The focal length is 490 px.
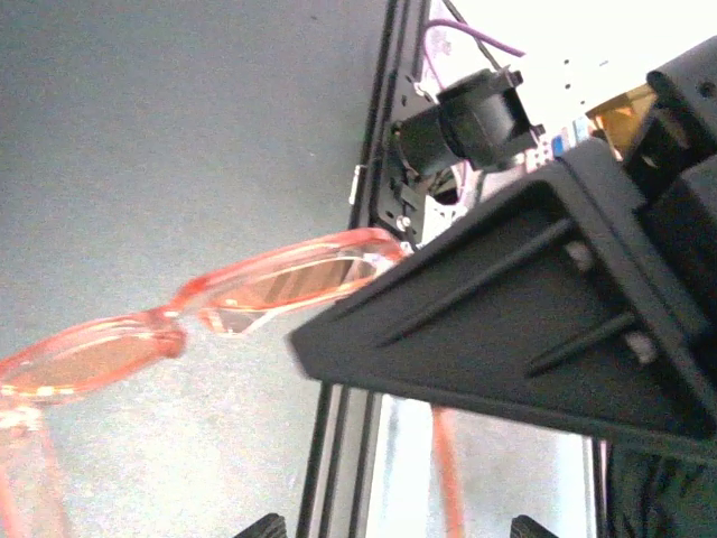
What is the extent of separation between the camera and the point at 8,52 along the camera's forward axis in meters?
0.28

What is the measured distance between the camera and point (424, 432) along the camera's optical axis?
1.464 ft

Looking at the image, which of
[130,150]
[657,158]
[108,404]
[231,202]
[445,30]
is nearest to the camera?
[657,158]

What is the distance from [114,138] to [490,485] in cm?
46.6

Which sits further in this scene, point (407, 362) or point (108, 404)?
point (108, 404)

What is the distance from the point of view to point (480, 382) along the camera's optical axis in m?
0.10

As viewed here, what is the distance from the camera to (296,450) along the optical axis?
0.35 m

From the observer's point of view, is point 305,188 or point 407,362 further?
point 305,188

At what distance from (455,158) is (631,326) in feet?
1.31

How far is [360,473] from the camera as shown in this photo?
0.38 m

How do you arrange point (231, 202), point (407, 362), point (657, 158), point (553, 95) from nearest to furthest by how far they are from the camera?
point (657, 158)
point (407, 362)
point (231, 202)
point (553, 95)

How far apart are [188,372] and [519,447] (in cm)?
41.9

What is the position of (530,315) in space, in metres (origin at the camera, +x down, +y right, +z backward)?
(0.010, 0.036, -0.100)

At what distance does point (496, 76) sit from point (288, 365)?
28.2cm

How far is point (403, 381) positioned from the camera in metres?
0.11

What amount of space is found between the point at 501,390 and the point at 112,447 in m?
0.24

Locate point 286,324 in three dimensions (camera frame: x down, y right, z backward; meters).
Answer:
(0.041, -0.053, -0.366)

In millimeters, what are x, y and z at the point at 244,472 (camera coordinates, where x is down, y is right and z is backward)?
(130, -72, -317)

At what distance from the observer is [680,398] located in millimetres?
85

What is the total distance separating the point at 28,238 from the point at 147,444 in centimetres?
12.6

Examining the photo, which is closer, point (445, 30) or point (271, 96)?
point (271, 96)

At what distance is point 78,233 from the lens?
0.918 ft

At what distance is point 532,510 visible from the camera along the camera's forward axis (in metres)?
0.56
